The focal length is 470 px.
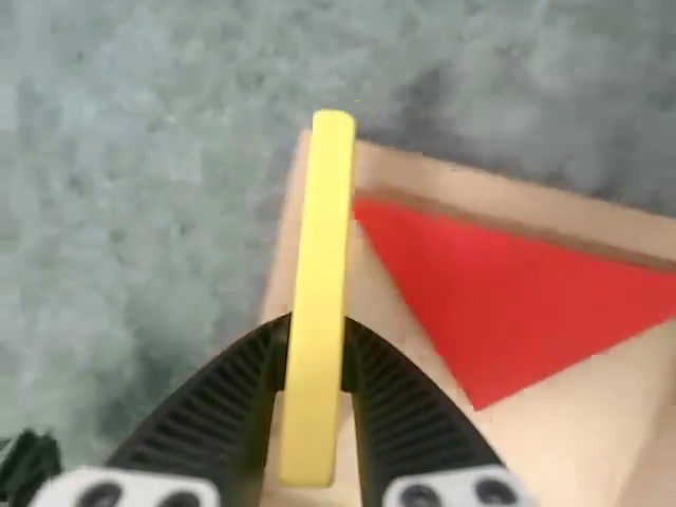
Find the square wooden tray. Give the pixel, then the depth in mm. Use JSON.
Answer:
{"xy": [475, 183], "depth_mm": 119}

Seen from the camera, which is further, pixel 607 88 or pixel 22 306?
pixel 22 306

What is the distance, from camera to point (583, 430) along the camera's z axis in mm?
132

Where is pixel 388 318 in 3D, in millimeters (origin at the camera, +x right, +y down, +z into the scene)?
(11, 18, 131)

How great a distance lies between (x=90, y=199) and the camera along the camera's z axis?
0.474ft

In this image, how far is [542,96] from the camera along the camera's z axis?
124mm

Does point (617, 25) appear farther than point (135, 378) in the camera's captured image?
No

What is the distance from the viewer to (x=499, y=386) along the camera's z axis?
12.5cm

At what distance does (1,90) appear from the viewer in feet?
0.469

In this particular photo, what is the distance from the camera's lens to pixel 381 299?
0.130 metres

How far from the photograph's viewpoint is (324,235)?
0.337 feet

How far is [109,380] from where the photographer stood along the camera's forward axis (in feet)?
0.502

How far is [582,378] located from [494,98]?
0.258ft

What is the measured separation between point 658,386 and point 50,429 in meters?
0.186

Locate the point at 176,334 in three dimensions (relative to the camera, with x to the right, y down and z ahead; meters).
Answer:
(-0.053, 0.025, 0.147)

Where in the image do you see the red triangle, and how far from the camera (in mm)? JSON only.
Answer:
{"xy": [507, 301], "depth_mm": 122}

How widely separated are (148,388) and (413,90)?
0.395 feet

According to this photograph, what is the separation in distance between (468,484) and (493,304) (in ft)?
0.182

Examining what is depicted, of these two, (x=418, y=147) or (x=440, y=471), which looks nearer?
(x=440, y=471)
